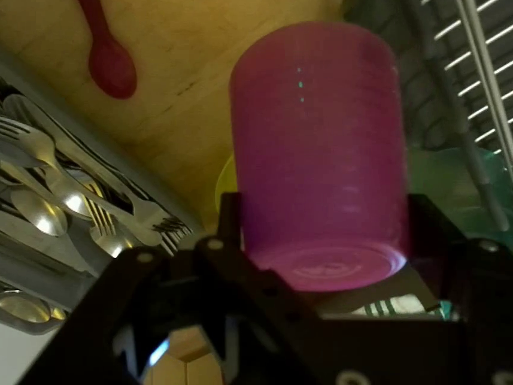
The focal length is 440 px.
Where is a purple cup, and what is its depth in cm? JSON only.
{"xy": [318, 134], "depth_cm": 14.2}
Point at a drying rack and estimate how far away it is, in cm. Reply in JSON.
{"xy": [489, 67], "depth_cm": 23.4}
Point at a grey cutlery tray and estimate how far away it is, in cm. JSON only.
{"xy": [33, 89], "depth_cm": 29.1}
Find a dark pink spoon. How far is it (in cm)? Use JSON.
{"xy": [112, 67], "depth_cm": 32.8}
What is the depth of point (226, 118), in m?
0.385
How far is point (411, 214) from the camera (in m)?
0.155
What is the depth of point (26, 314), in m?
0.485
